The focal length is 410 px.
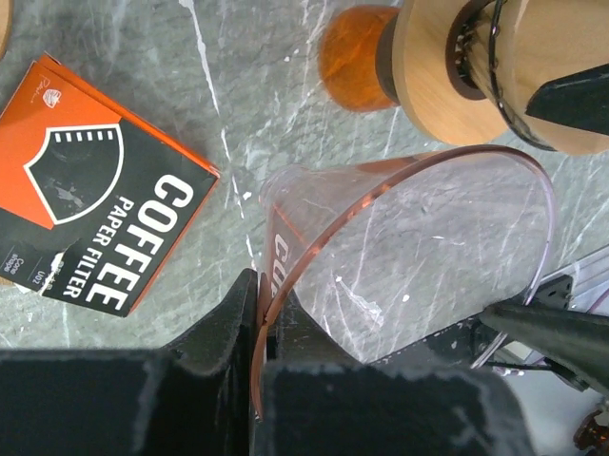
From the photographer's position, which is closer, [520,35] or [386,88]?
[520,35]

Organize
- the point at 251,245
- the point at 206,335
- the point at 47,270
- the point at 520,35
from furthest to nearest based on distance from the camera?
the point at 251,245 > the point at 47,270 > the point at 520,35 > the point at 206,335

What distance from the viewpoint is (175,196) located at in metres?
0.291

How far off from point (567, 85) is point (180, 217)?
242mm

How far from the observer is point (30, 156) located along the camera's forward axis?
0.241m

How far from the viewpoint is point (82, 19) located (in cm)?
27.7

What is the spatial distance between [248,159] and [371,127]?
0.129 meters

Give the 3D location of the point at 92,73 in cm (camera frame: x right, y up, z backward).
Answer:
(-15.4, 11.2, -29.0)

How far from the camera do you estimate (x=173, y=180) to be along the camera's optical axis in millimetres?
286

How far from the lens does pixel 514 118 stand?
191 mm

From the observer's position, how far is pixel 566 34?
0.568 feet

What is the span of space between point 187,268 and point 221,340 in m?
0.301

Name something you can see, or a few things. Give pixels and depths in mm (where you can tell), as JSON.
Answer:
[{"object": "orange stand", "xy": [354, 43], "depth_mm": 326}, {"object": "clear dripper", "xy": [416, 256]}]

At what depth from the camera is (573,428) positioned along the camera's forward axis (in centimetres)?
83.4

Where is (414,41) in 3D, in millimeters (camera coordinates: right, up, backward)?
(62, 106, -236)

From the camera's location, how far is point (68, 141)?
0.247 meters
